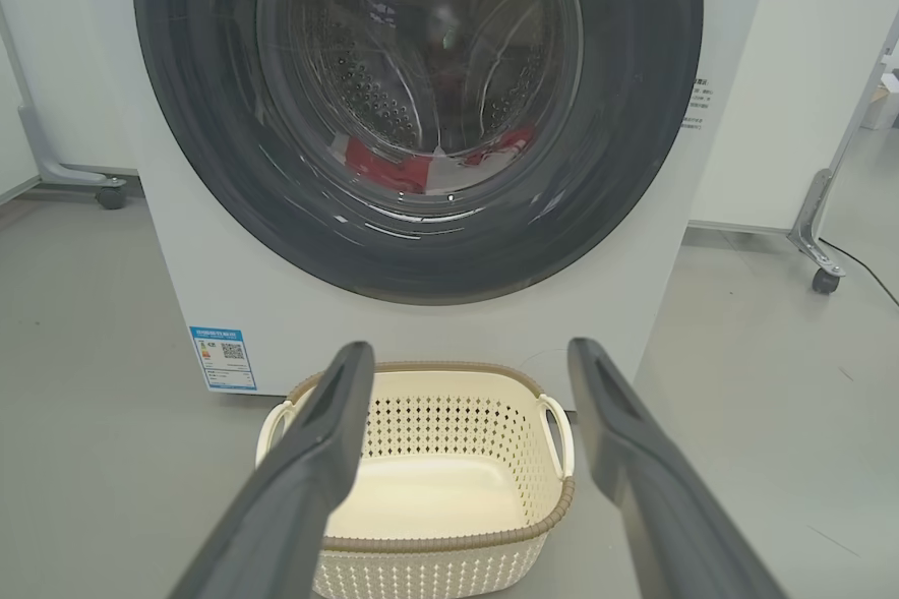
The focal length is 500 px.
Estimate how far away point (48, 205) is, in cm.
113.5
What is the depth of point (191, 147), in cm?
44.5
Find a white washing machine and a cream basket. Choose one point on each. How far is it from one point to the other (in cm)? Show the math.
White washing machine: at (419, 84), depth ≈ 51.7 cm
Cream basket: at (456, 503), depth ≈ 55.2 cm
Gap across the image ≈ 45.1 cm
Depth gap = 55.2 - 51.7 = 3.5 cm
Total distance = sqrt(gap across the image^2 + depth gap^2) = sqrt(45.1^2 + 3.5^2) = 45.2 cm
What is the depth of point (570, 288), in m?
0.550
